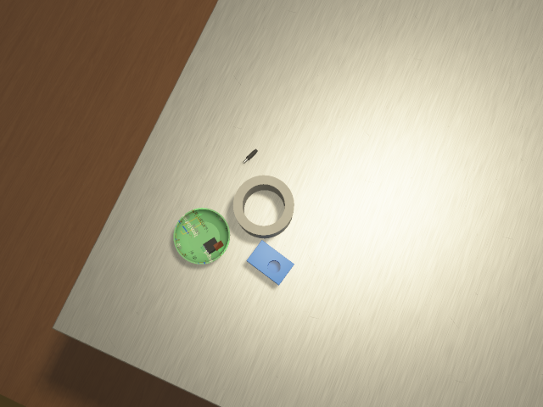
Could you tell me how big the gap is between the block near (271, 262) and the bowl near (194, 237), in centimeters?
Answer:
4.1 cm
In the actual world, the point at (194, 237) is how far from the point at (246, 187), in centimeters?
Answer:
13.7 cm
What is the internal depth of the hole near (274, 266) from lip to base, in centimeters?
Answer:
1.5 cm
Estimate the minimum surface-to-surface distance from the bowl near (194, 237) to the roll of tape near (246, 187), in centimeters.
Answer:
1.8 cm
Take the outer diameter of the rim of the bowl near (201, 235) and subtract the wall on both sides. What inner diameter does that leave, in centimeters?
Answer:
9.7 cm
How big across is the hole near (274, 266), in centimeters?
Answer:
2.3 cm
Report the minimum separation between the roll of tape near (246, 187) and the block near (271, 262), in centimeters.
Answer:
0.6 cm
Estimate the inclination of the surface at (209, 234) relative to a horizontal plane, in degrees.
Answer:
0°
